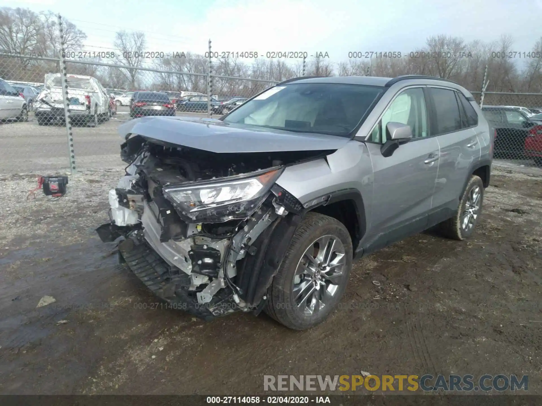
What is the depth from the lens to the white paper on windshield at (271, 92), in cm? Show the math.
Edges: (254, 99), (285, 86)
Physical size parallel to the image plane ≈ 37.3 cm
Size in pixels = √((285 − 254)² + (99 − 86)²) = 34 px
Focal length ≈ 390 px
Depth = focal length × physical size ÷ size in pixels = 390 × 37.3 ÷ 34 = 427.9 cm
